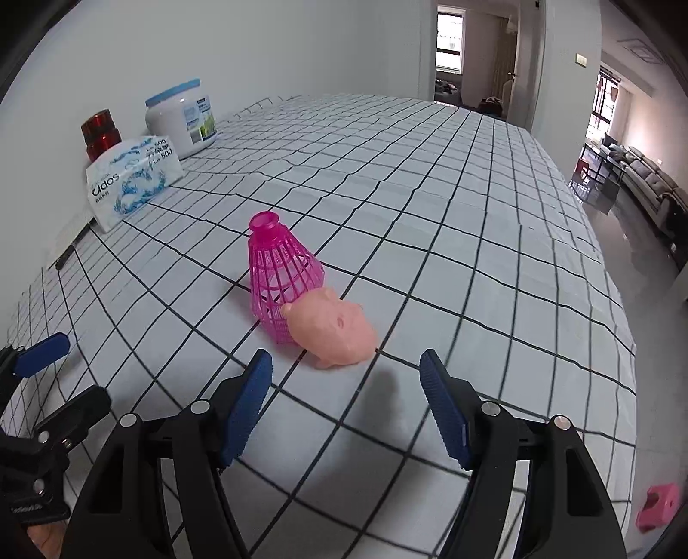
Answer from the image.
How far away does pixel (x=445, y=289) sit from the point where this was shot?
0.178 m
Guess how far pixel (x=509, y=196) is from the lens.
0.265 m
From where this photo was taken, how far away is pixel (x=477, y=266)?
0.191 m
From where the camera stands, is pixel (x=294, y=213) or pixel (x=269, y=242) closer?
pixel (x=269, y=242)
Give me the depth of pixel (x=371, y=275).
0.188 m
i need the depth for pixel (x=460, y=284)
0.180 m
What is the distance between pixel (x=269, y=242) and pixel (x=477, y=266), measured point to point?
0.156 m
